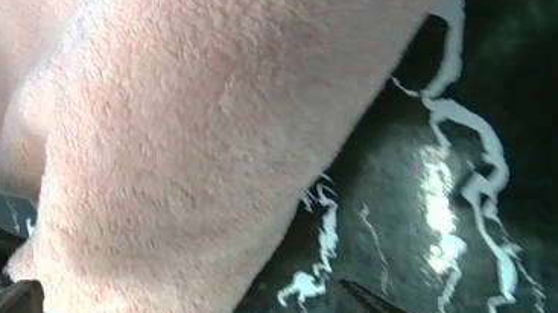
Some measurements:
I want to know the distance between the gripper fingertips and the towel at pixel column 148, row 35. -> 2.5 inches
